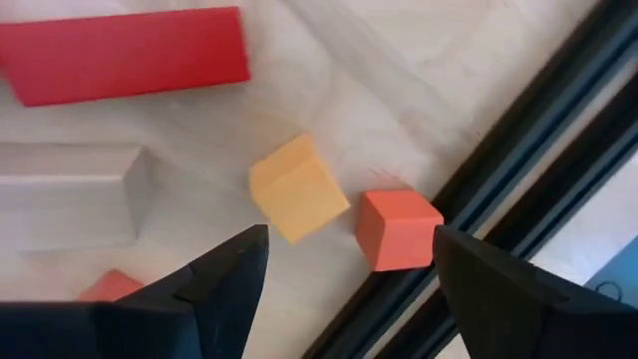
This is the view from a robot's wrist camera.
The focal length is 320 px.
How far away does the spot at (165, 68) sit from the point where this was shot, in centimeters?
Roughly 11.0 cm from the viewpoint.

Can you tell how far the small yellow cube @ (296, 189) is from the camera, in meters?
It's about 0.128 m away.

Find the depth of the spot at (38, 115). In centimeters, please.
Around 11.9 cm.

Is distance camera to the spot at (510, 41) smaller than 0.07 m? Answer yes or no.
no

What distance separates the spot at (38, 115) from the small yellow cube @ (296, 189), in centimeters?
~10.0 cm

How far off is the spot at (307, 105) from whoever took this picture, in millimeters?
Close to 144 mm.

